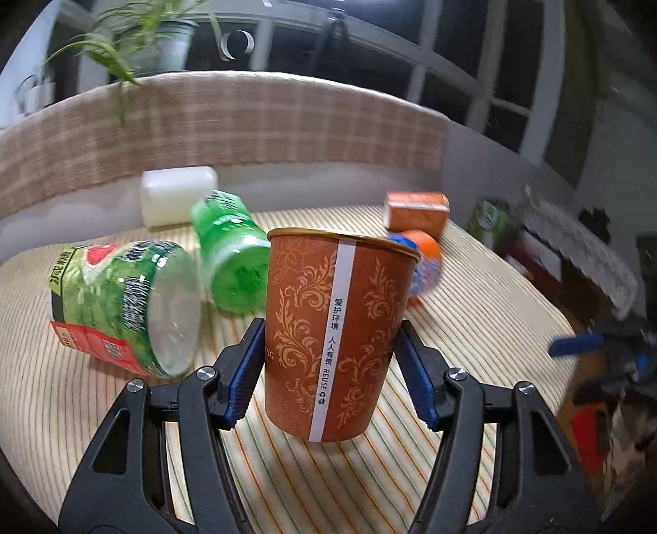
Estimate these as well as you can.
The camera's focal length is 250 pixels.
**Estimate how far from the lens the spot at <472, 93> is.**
127.6 centimeters

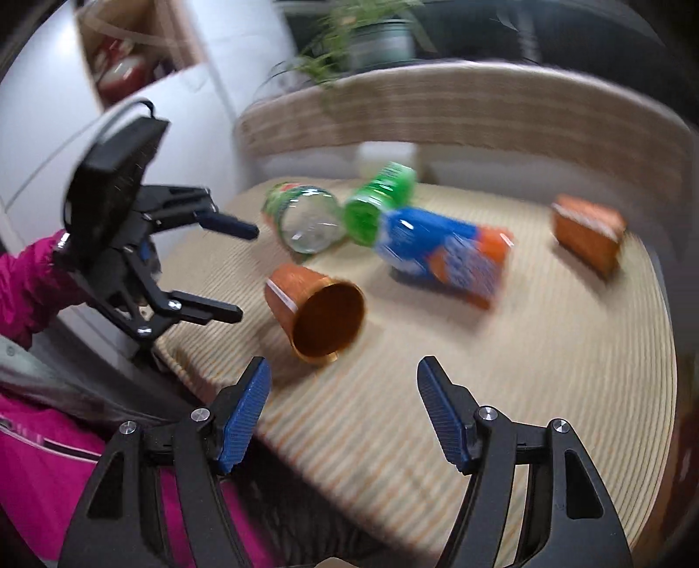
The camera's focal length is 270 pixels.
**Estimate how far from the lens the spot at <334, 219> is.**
32.0 centimeters

